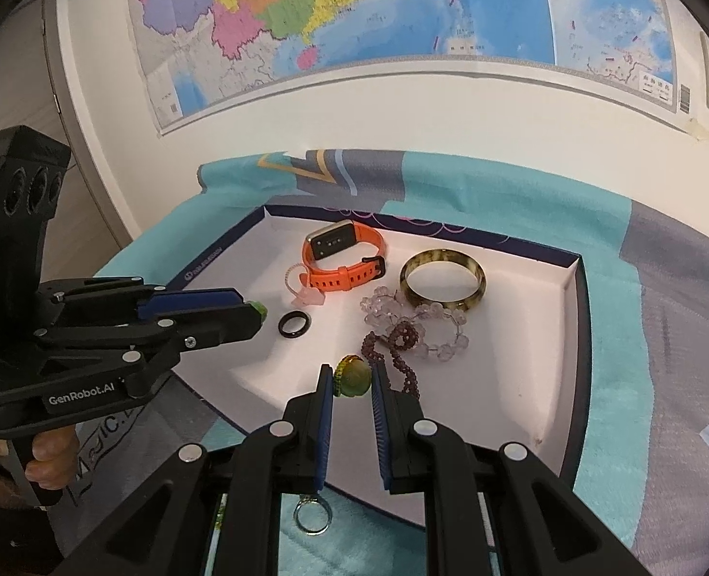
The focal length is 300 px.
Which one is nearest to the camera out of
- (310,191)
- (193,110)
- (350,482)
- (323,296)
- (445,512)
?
(445,512)

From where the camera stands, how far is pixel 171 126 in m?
0.50

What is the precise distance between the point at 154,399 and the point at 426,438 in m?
0.20

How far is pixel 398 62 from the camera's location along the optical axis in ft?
0.80

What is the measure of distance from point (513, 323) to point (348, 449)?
0.411 ft

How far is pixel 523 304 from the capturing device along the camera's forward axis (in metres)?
0.18

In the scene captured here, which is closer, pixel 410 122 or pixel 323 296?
pixel 323 296

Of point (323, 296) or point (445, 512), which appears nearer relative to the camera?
point (445, 512)

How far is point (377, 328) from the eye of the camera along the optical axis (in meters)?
0.18

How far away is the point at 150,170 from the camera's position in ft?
2.26

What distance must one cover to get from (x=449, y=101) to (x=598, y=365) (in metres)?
0.27

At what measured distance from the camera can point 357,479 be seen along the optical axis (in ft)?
0.39

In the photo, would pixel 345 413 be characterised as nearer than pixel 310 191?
Yes

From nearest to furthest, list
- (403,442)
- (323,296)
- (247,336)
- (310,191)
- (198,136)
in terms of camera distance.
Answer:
(403,442) < (247,336) < (323,296) < (310,191) < (198,136)

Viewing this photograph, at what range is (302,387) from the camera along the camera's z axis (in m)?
0.16

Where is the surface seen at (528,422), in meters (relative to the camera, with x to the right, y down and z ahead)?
(0.091, 0.068, 0.122)

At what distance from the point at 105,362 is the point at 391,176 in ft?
1.05

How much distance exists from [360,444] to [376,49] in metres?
0.35

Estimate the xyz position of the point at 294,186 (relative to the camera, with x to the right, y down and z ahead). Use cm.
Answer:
(-8.8, -15.1, 41.3)

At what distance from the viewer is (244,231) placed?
0.28 m

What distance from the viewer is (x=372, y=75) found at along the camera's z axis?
267 mm

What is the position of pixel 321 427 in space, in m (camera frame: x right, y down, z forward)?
(-0.010, 0.041, 0.080)

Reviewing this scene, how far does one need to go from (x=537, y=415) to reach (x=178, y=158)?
782 mm
